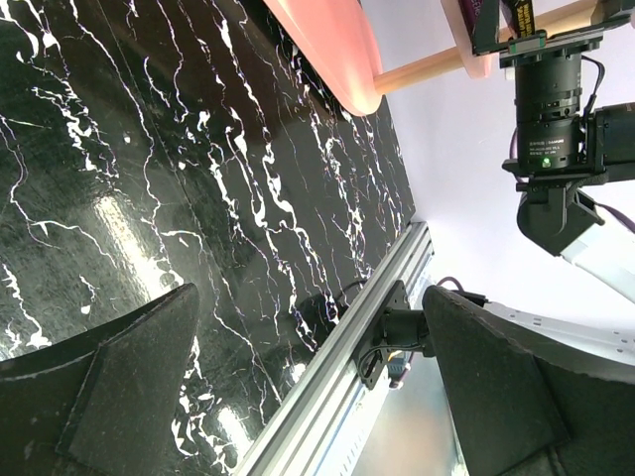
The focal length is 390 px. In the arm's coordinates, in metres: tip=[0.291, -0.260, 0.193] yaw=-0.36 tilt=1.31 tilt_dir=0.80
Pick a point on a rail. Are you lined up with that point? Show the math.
Rail: at (337, 357)
Where the gripper would land if lowered straight down: (82, 303)
Gap right in the picture ≈ 0.318 m
Gap up in the picture ≈ -0.049 m
Picture right, in the arm's axes = (cos(yaw), sin(yaw)) = (cos(-0.36), sin(-0.36)) = (0.936, -0.352)
Picture up, in the arm's axes = (-sin(yaw), cos(yaw)) = (0.352, 0.936)
Move = gap right × picture right + gap up × picture up = 0.318 × (0.936, -0.352) + (-0.049) × (0.352, 0.936) = (0.280, -0.158) m
New position = tip + move = (0.291, -0.260) + (0.280, -0.158) = (0.571, -0.418) m
Distance to move = √(0.280² + (-0.158)²) = 0.322 m
Lined up (within 0.02 m)? 0.322 ≥ 0.02, so no
